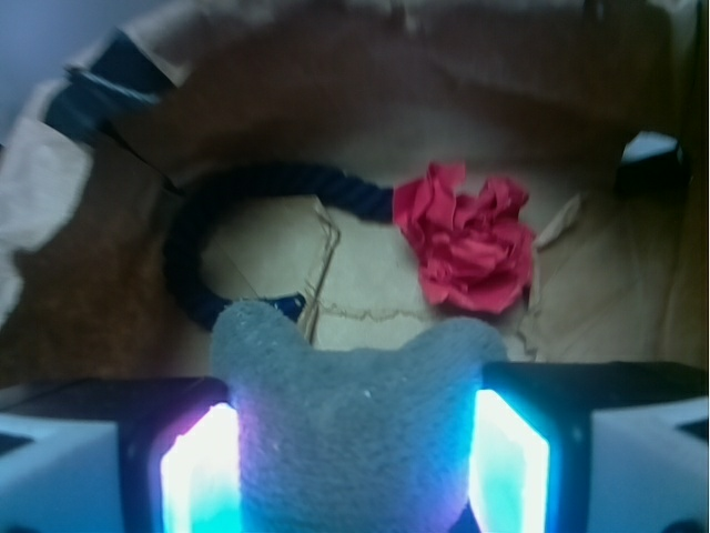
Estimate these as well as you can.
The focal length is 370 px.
- Work out how far the surface at column 462, row 251 is from the camera's viewpoint. Use cm. No need to be exact.
= 15
- Need to know if the surface at column 283, row 258 is further from the camera than the surface at column 537, row 243.
= yes
- Tell which is farther away: the surface at column 138, row 172 or the surface at column 556, row 41.
= surface at column 138, row 172
- Can you tell me which is farther away, the surface at column 526, row 110 or the surface at column 41, row 117?
= surface at column 526, row 110
- Estimate the true distance between the surface at column 556, row 41 and the surface at column 41, row 117. Use cm. No need to be exact.
= 17
